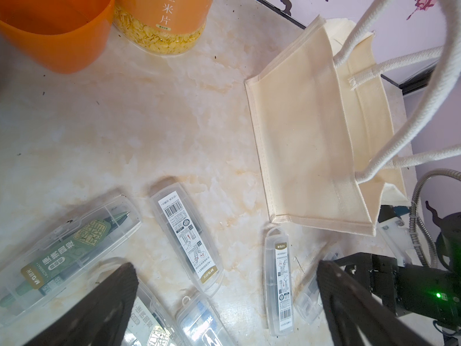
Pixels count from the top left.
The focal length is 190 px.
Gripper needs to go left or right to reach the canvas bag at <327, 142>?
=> Right, I think.
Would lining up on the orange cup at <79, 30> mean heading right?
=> No
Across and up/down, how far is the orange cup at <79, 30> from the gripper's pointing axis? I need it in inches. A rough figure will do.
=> It's 5 inches to the left and 4 inches up.
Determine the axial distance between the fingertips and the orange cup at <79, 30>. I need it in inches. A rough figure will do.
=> The orange cup at <79, 30> is 6 inches ahead.
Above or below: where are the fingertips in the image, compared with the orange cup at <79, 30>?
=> In the image, the fingertips are below the orange cup at <79, 30>.
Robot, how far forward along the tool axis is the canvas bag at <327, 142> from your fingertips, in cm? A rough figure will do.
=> 15 centimeters more.
